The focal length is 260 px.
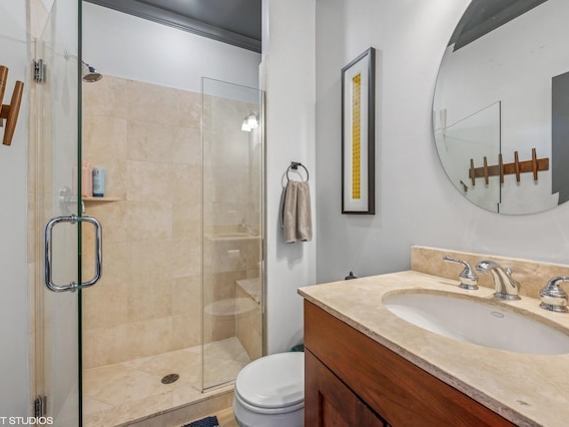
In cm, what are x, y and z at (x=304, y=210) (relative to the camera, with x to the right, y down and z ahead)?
(13, -2, 172)

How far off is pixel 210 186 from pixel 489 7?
171 centimetres

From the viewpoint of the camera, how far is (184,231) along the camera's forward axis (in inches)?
88.6

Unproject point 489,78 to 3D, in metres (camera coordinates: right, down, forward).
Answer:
(0.72, -0.47, 0.88)

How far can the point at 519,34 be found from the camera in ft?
2.63

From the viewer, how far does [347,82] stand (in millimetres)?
1535

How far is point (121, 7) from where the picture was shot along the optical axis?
81.1 inches

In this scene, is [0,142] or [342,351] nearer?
[342,351]

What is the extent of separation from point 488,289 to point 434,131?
631mm

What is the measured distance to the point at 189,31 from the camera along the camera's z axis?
2274 millimetres

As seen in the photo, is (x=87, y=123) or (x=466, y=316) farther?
(x=87, y=123)

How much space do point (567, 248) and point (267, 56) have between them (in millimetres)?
1743

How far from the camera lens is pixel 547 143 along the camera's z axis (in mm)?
743

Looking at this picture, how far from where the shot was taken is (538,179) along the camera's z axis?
76 cm

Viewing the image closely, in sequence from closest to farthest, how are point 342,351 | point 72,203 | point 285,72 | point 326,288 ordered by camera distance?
point 342,351 → point 326,288 → point 72,203 → point 285,72

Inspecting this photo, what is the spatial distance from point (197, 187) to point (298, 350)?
4.97ft

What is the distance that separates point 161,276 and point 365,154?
183cm

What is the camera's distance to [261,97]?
176cm

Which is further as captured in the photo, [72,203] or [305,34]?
[305,34]

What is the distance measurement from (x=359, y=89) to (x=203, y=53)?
160 centimetres

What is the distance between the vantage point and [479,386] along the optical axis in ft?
1.21

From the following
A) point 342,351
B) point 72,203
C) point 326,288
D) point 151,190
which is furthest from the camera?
point 151,190

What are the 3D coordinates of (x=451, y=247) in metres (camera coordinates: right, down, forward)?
(0.65, 0.13, 0.99)
